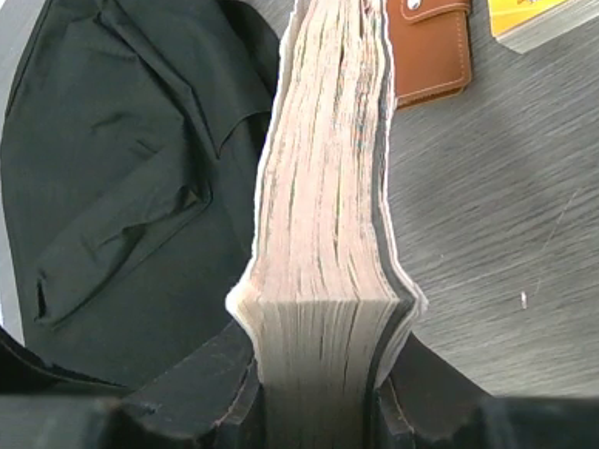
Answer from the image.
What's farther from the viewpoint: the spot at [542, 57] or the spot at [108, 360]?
The spot at [108, 360] is further.

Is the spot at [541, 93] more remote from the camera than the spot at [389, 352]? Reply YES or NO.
YES

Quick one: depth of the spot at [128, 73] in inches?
That's 19.0 inches.

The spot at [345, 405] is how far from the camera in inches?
Estimated at 3.6 inches.

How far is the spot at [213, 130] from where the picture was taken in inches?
16.8 inches or so.

